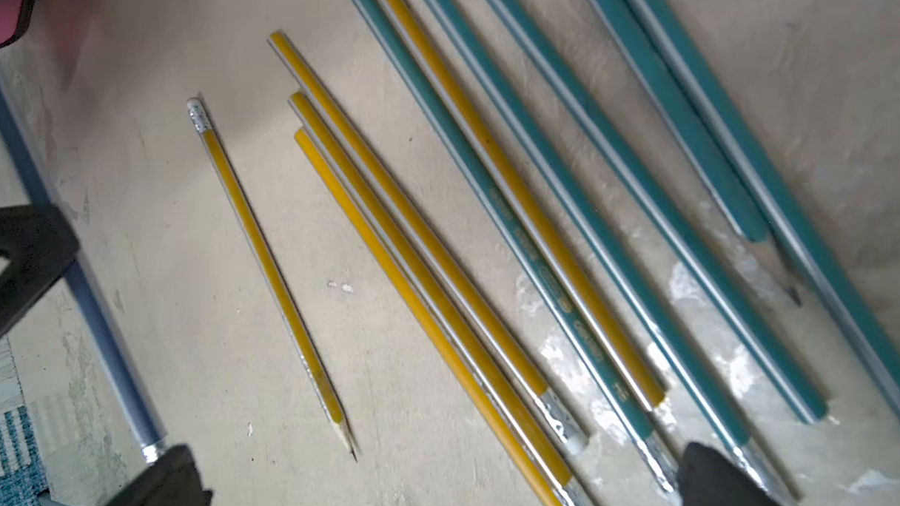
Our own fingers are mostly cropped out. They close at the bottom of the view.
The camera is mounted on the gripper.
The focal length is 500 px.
would 50mm of forward travel leave the gripper short of the stored pencil at pixel [450, 272]
yes
how far left-right is the stored pencil at pixel [450, 272] relative to the hand
Measure in mm. Digits only. Use signs: + is left.
-3
